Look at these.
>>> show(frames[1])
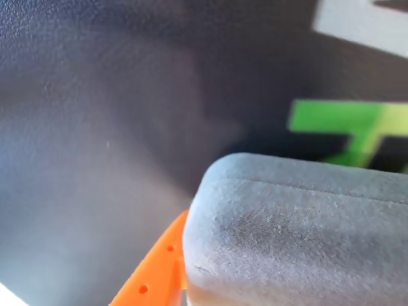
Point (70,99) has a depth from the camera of 0.110 metres.
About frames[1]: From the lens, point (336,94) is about 0.089 metres away.
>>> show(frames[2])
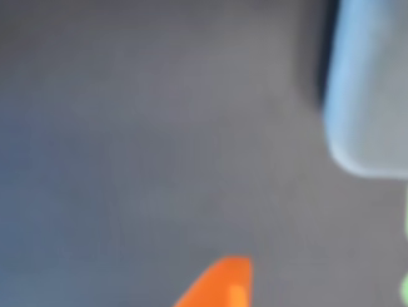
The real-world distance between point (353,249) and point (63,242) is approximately 0.164 metres.
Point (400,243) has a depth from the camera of 0.166 metres.
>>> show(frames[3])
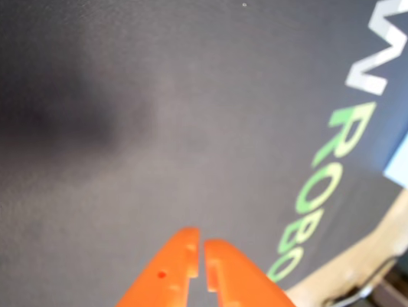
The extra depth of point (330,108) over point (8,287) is 0.094 metres.
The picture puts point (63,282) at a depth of 0.135 metres.
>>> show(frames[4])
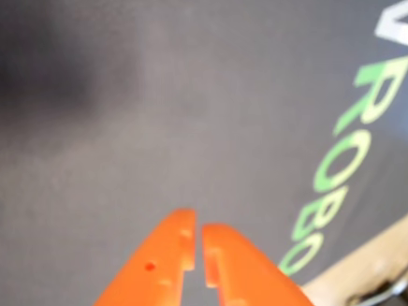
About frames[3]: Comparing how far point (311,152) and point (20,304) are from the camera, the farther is point (311,152).
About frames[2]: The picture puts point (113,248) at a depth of 0.183 metres.
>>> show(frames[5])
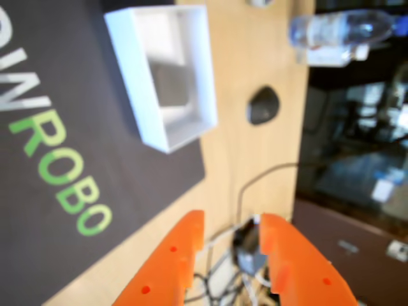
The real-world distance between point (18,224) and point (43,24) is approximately 0.173 metres.
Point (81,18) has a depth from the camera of 0.134 metres.
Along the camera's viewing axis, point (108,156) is 0.169 metres out.
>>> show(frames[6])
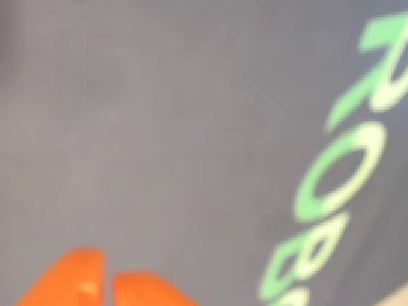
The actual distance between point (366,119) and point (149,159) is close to 0.178 metres.
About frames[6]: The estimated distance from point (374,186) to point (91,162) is 0.279 metres.
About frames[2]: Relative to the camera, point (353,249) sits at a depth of 0.170 metres.
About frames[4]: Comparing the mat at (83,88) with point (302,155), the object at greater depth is point (302,155).
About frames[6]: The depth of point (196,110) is 0.180 metres.
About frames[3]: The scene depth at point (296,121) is 0.191 metres.
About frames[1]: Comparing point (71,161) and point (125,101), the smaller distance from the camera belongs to point (125,101).
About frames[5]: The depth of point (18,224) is 0.137 metres.
